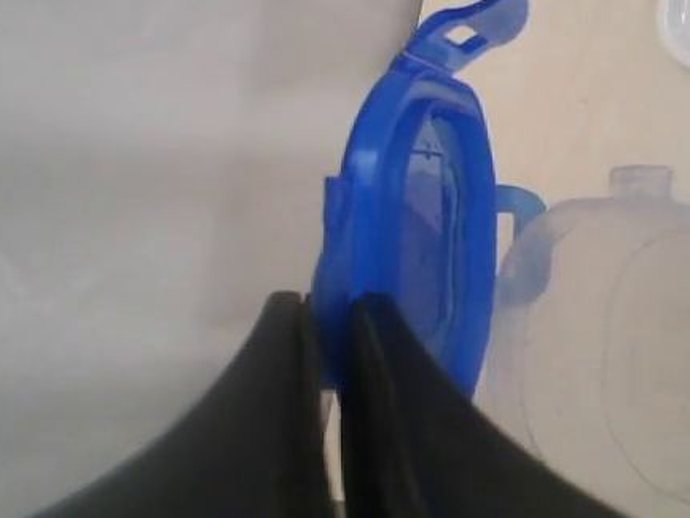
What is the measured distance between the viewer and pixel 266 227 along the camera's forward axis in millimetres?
538

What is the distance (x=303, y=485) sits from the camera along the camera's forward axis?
0.225ft

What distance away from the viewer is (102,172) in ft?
1.579

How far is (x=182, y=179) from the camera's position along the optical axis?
50.4 cm

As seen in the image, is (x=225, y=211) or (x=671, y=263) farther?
(x=225, y=211)

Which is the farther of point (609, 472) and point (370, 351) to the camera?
point (609, 472)

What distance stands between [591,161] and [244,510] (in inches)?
14.61

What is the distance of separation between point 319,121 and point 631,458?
288 mm

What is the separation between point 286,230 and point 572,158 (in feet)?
0.694

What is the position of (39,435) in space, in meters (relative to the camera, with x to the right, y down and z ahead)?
(-0.191, 0.109, 0.507)

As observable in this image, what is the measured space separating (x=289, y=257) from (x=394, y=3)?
19.3cm

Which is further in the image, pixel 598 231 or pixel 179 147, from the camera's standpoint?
pixel 179 147

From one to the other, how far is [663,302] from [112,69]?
33.2 cm

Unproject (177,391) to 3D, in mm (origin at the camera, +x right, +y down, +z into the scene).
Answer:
(-113, 88, 541)

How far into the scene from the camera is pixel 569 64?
419 millimetres

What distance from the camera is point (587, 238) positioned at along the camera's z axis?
0.399 m

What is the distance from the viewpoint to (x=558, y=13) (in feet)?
1.407

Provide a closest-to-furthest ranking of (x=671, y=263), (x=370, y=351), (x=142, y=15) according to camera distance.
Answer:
(x=370, y=351) < (x=671, y=263) < (x=142, y=15)

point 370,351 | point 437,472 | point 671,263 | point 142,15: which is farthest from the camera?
point 142,15

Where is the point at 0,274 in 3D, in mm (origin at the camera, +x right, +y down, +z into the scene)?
(-205, 9, 472)

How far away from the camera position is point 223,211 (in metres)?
0.521

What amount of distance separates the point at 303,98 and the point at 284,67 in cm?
2.5

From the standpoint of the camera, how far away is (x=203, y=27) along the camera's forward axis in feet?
1.589
